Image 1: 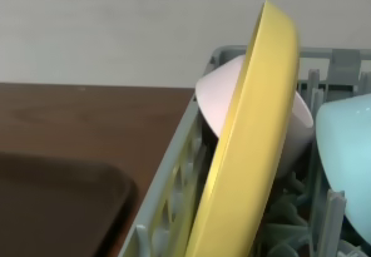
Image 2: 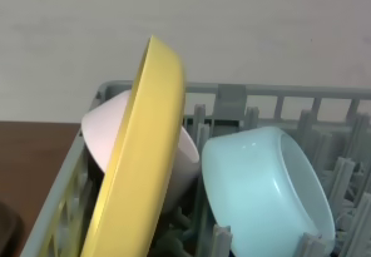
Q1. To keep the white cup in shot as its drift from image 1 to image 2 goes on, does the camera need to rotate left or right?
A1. Left.

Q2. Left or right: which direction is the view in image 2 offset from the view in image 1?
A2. Right.

